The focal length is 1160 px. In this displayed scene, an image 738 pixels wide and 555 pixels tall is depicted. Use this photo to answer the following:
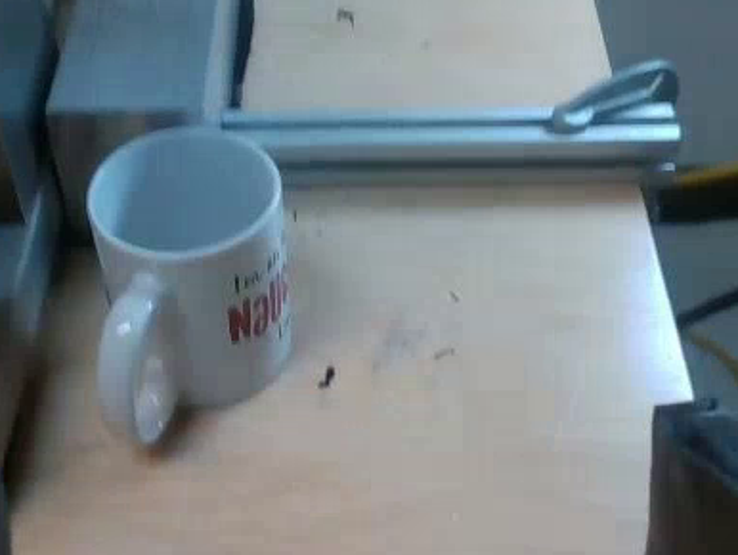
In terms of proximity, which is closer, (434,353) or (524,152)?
(434,353)

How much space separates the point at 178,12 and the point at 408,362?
218 millimetres

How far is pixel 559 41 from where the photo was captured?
28.11 inches

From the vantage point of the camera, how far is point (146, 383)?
47.1 centimetres

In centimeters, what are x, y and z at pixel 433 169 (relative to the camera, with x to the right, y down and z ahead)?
(3.4, -5.7, 61.7)

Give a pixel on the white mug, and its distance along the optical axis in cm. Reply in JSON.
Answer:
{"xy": [194, 280], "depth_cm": 45.9}

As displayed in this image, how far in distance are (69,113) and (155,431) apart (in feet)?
0.518

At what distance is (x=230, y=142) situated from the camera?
503 mm

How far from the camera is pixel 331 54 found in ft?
2.310

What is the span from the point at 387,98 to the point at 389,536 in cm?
28.9

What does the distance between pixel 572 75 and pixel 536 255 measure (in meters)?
0.152

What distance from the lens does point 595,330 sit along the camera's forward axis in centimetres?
55.1

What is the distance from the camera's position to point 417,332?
548 millimetres

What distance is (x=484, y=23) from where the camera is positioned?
72.8 cm

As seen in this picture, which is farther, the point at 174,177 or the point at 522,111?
the point at 522,111

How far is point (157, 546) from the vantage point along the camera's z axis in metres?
0.466

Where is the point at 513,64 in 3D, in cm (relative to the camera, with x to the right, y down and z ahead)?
(8.5, -12.7, 69.8)

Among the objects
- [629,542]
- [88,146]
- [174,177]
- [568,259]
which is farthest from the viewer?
[568,259]
